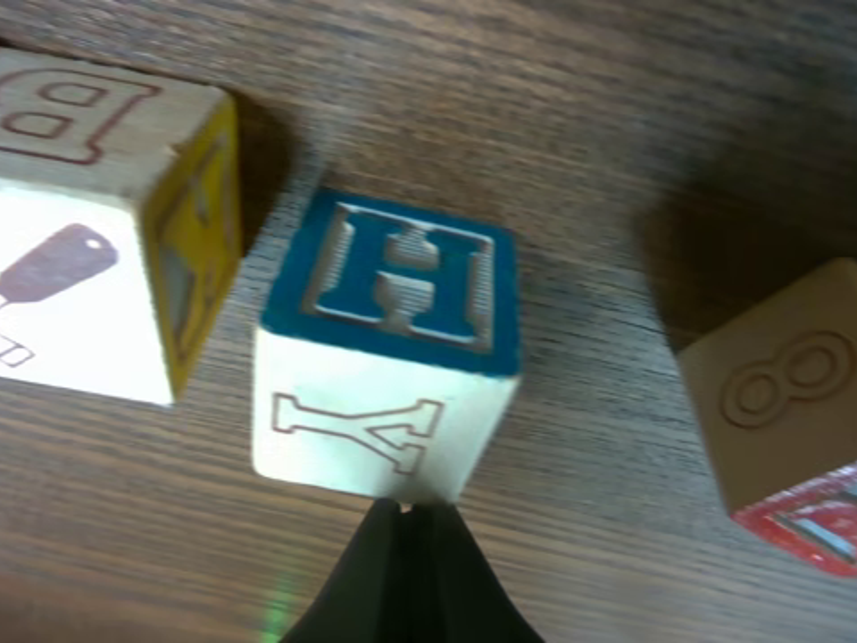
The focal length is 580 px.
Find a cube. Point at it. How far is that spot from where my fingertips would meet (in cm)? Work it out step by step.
Where the fingertips would meet: at (411, 527), depth ≈ 9.5 cm
Cube: at (386, 354), depth ≈ 6.7 cm
Forward = object depth - fingertip depth = 6.7 - 9.5 = -2.8 cm
Right of the fingertips ≈ -0.3 cm
Down from the fingertips ≈ -3.0 cm
Total distance = √(forward² + right² + down²) = √((-2.8)² + (-0.3)² + (-3.0)²) = 4.1 cm
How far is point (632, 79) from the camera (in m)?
0.07
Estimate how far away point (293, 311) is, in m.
0.07
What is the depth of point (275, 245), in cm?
9.2
